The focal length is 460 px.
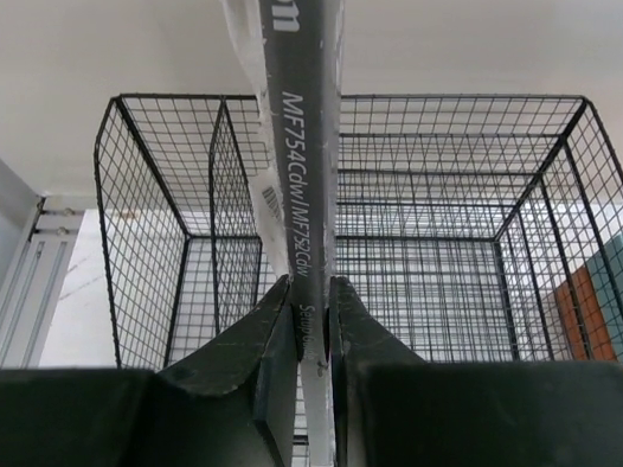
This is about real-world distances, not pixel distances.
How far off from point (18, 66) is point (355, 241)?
0.399 metres

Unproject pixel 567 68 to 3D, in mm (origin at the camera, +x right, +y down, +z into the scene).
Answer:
(232, -149, 406)

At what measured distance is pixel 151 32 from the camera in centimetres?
39.5

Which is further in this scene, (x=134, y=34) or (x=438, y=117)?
(x=438, y=117)

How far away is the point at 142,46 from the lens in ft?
1.343

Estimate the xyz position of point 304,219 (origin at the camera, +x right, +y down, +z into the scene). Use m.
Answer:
(-0.001, -0.003, 0.106)

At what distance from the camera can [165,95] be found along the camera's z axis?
0.426 metres

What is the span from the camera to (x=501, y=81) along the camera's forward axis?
0.423 meters

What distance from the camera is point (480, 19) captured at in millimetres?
366

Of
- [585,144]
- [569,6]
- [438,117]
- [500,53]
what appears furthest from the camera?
[585,144]

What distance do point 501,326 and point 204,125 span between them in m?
0.402

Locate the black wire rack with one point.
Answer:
[458, 241]

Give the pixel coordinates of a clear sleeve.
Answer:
(302,85)

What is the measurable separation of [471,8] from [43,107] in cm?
42.5

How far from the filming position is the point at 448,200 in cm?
58.8

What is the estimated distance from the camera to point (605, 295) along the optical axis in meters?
0.441

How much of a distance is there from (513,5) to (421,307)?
1.084 ft

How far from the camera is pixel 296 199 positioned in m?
0.101

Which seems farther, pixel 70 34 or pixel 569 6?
pixel 70 34
